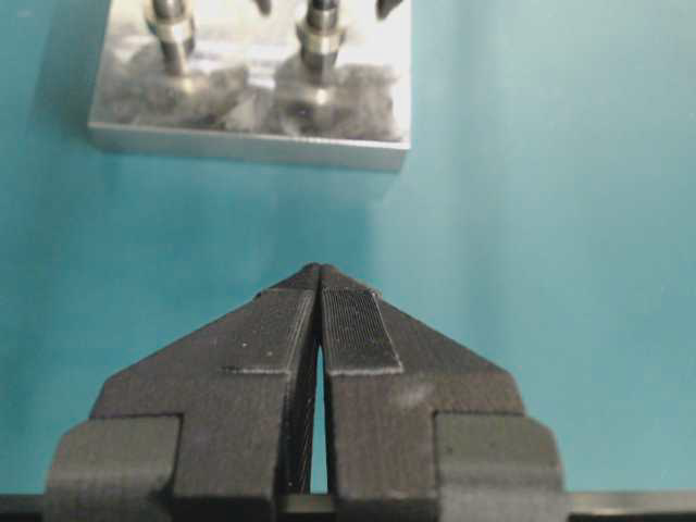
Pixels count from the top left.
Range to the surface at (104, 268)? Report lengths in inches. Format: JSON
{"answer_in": 12.2}
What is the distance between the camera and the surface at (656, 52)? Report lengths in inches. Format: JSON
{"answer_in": 14.6}
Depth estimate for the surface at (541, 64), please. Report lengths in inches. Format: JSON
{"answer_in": 14.3}
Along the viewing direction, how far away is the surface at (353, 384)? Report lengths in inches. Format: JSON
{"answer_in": 3.3}
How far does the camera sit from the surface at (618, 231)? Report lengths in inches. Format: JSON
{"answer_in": 13.1}
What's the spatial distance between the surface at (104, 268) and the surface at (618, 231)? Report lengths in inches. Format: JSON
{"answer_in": 9.5}
